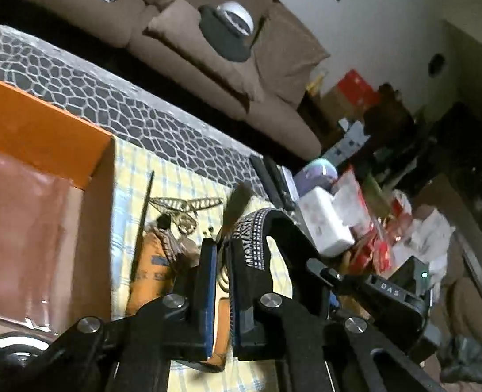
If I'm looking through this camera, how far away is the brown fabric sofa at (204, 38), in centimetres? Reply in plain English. The distance between the lens and the brown fabric sofa at (204, 38) is 91.0 centimetres.
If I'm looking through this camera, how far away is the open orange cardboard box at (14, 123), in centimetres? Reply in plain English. The distance between the lens and the open orange cardboard box at (14, 123) is 20.1 centimetres.
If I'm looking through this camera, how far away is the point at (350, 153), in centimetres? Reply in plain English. The distance between the lens and the point at (350, 153) is 222.7 centimetres.
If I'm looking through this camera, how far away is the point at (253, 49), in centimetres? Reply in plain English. The distance between the lens and the point at (253, 49) is 147.2 centimetres.
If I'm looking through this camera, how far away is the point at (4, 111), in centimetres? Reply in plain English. The distance between the lens and the point at (4, 111) is 18.8 centimetres.
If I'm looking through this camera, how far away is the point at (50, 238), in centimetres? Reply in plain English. The distance between the lens and the point at (50, 238) is 22.5 centimetres.
